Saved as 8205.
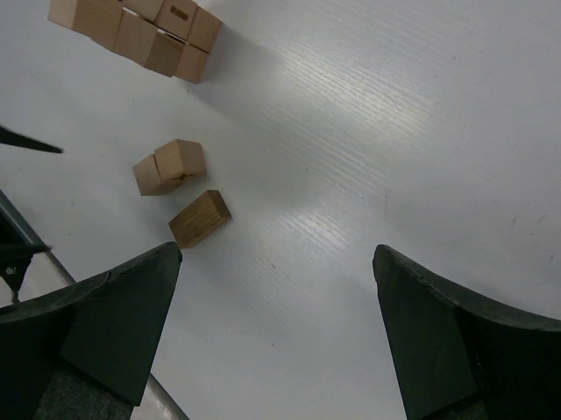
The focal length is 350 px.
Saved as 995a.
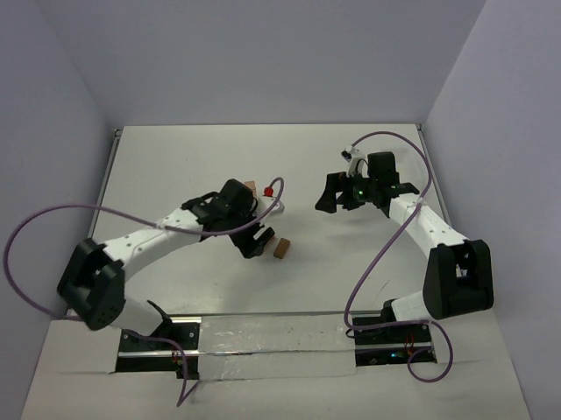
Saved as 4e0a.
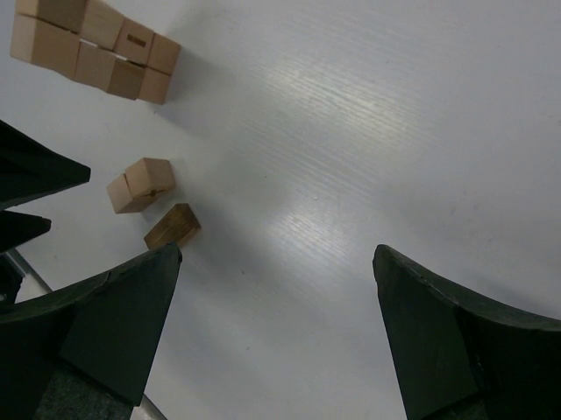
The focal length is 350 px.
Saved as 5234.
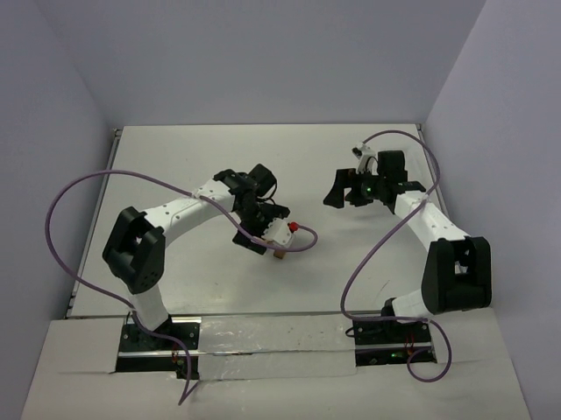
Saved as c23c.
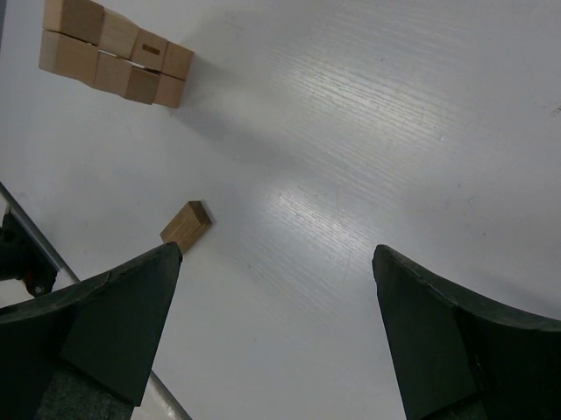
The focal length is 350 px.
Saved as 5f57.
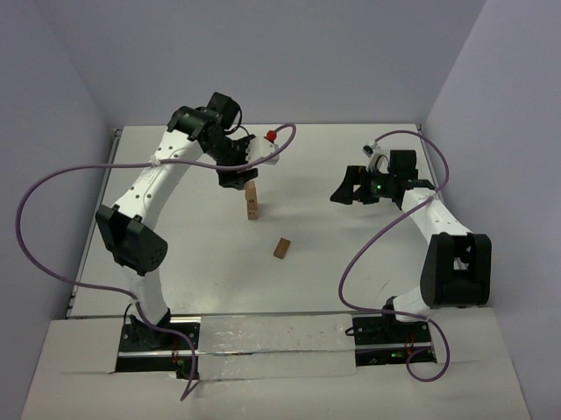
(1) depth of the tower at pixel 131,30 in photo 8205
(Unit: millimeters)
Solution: 245 mm or so.
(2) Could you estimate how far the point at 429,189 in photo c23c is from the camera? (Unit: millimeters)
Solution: The camera is 227 mm from the point at 429,189 in photo c23c.
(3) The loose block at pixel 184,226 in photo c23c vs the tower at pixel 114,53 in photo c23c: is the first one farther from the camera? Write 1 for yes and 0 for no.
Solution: 1
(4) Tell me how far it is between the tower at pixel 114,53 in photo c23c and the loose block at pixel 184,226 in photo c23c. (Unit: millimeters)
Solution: Around 164 mm.
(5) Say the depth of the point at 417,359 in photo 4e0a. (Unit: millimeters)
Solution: Around 97 mm.
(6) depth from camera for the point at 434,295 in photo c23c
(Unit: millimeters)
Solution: 89 mm or so.
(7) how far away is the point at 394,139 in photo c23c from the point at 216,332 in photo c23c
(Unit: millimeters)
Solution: Just about 247 mm.
